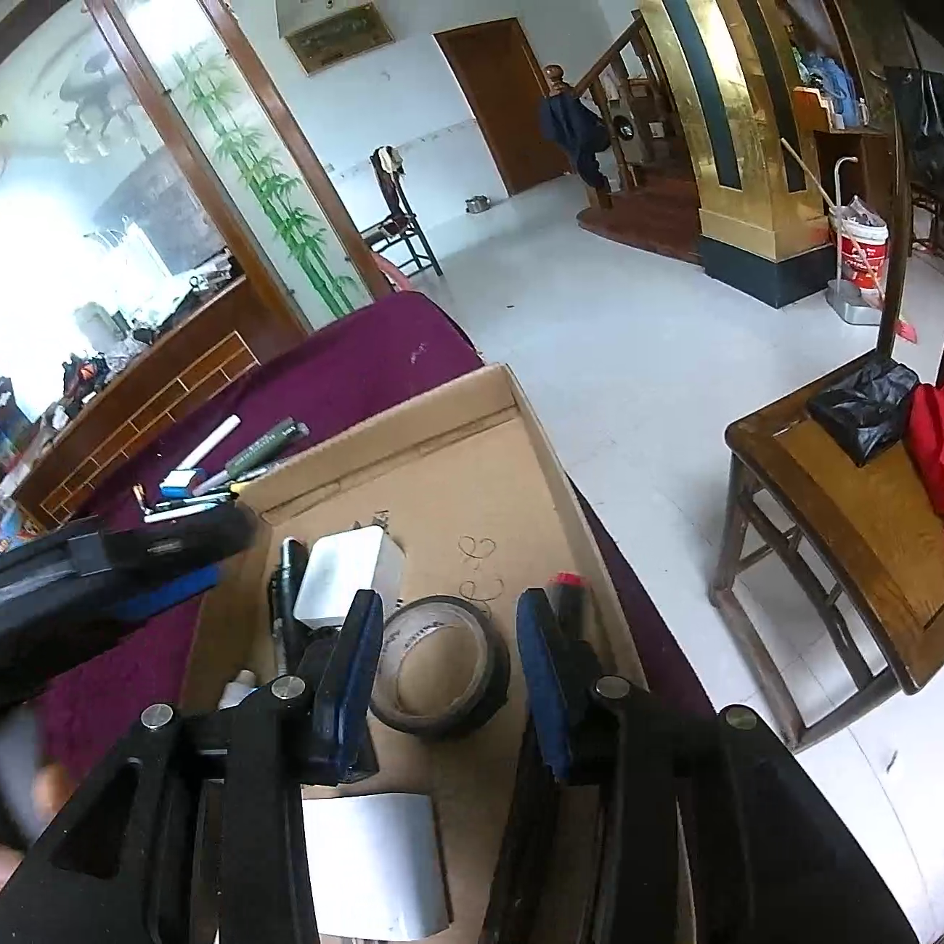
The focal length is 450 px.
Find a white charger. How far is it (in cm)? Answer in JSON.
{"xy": [343, 578], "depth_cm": 20.4}
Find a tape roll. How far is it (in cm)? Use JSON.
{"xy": [441, 665], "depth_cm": 17.8}
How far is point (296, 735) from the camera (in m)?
0.070
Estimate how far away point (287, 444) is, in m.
0.381
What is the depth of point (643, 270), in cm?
187.8
